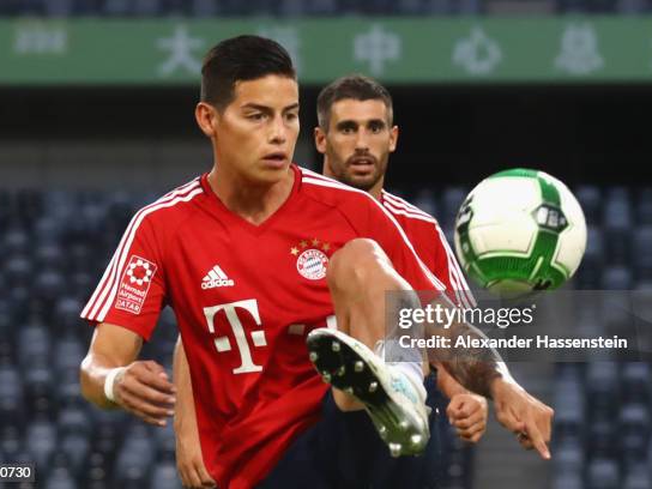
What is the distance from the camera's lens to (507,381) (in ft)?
29.9

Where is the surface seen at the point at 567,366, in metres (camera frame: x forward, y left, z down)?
(19.97, -1.52, 0.77)

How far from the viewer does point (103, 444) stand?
18856mm

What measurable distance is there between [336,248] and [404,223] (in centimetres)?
213

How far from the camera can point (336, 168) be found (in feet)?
40.9

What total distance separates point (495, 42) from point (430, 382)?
11190 mm

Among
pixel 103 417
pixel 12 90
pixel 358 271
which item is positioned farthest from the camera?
pixel 12 90

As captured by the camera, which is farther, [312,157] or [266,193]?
[312,157]

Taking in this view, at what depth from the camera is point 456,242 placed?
10.2 m

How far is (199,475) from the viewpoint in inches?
387

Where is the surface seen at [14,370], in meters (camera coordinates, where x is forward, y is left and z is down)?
(20.23, 1.98, 0.81)

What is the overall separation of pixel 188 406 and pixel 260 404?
2.50ft

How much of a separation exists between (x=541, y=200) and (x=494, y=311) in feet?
1.89

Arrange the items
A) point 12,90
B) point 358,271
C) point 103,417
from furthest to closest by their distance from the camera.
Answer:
point 12,90
point 103,417
point 358,271

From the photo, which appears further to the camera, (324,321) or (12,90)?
(12,90)

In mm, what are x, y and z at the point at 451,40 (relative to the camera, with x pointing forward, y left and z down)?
(21580, -852, -1390)

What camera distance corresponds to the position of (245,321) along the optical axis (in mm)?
9531

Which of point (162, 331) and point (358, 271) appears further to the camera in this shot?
point (162, 331)

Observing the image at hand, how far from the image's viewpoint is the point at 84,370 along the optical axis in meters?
9.09

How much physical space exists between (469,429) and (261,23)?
12.9m

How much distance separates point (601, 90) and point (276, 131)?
13.8 metres

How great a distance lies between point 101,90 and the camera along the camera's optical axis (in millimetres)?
22653

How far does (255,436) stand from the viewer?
953cm
